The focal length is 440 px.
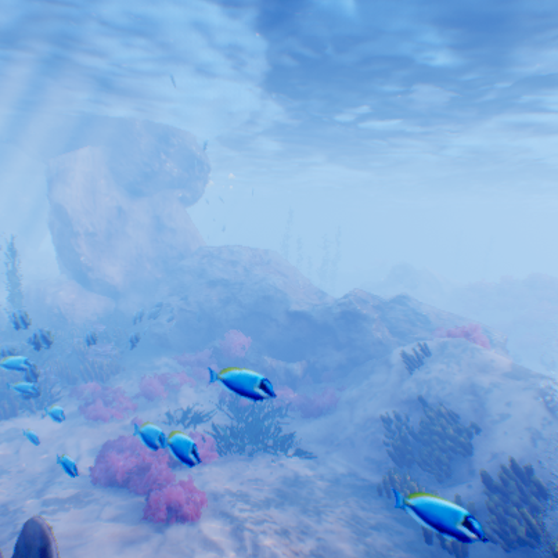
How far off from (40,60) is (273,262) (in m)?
14.5

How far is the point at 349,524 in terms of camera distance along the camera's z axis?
340 inches

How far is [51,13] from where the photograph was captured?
548 inches

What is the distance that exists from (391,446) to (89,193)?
20293 mm

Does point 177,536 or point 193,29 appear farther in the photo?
point 193,29

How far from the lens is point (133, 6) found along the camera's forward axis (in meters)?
13.4

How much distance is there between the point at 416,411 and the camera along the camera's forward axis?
42.4ft

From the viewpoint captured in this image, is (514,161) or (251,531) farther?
(514,161)

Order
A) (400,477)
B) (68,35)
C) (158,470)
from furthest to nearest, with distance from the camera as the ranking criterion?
1. (68,35)
2. (400,477)
3. (158,470)

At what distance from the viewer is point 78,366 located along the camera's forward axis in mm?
17935

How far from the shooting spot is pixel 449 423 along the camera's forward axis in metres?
11.6

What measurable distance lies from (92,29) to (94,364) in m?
11.9

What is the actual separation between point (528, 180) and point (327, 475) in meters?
42.1

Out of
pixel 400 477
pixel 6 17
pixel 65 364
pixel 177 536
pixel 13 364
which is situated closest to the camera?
pixel 177 536

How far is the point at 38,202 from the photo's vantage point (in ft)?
122

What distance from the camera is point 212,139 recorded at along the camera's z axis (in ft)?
104

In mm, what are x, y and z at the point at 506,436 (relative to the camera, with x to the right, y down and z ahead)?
(5212, 3700, 10397)

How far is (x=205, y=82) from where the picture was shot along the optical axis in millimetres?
19831

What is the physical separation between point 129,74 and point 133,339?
12.1 meters

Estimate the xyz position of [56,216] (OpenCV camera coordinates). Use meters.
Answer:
(-12.08, -3.27, 23.39)

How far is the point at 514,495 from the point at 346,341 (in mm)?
10006

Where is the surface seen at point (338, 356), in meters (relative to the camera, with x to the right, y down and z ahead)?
(2.34, 3.21, 17.93)

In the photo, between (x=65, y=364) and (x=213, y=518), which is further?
(x=65, y=364)
